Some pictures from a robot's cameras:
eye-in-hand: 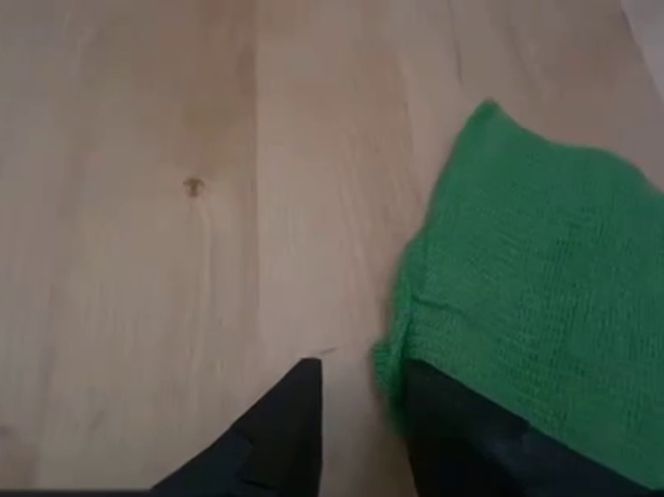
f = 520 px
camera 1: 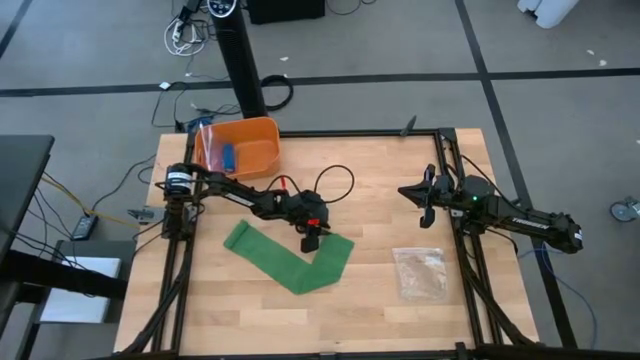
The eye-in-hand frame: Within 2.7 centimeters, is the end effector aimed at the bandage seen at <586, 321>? no
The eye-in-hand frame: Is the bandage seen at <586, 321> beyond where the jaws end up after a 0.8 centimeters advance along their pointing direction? yes
